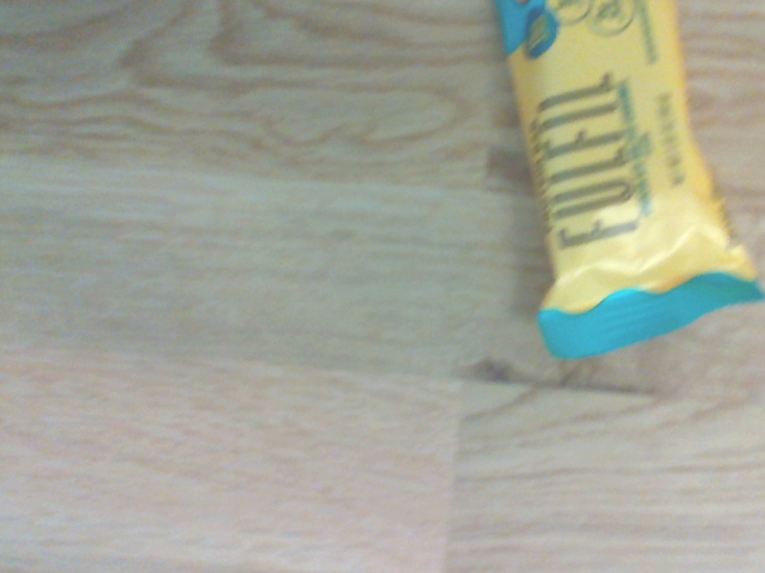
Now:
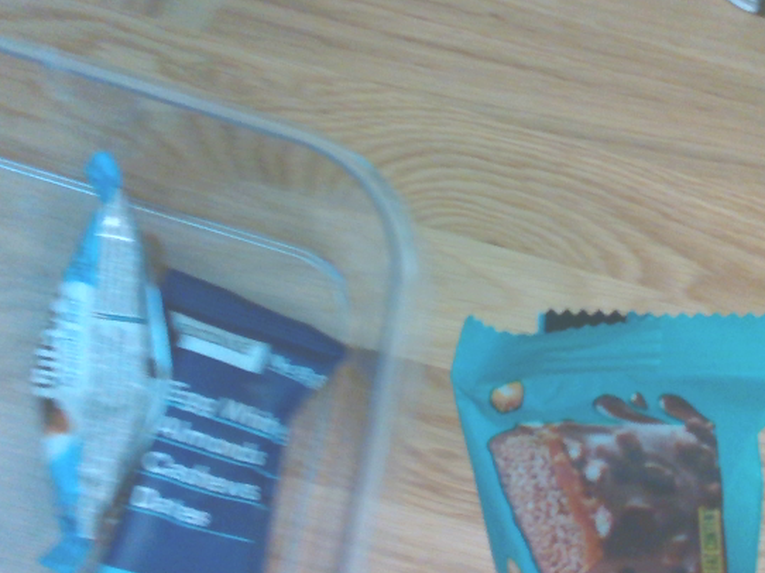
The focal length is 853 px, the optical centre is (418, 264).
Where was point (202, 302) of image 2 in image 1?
out of view
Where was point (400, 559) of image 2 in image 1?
[3, 215]
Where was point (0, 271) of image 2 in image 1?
out of view
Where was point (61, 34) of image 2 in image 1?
out of view
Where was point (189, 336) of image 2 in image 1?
out of view
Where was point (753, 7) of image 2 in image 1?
out of view
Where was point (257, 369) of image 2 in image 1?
out of view
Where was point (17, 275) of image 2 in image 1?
out of view
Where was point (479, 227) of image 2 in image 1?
out of view
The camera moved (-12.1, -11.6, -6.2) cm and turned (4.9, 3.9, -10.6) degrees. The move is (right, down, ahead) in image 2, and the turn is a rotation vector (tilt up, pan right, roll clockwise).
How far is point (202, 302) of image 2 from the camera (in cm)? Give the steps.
Match in image 1: out of view, so can't triangulate
Estimated depth ≈ 28.7 cm
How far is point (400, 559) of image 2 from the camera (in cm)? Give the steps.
Match in image 1: (3, 215)
Lens distortion: small
With the camera's turn undone = (3, 215) rotated by (-4.9, -3.9, 10.6) degrees = (-59, 204)
Parallax in x = -59 − 400 = -459 px
Pixels from centre = -59 − 418 = -477 px
Depth = (focal length × move right − pixels from centre × move ahead) / parallax = (853 × (-12.1) − (-477) × (-6.2)) / (-459) = (-10321.3 − 2957.4) / (-459) = -13278.7 / (-459) = 28.9 cm
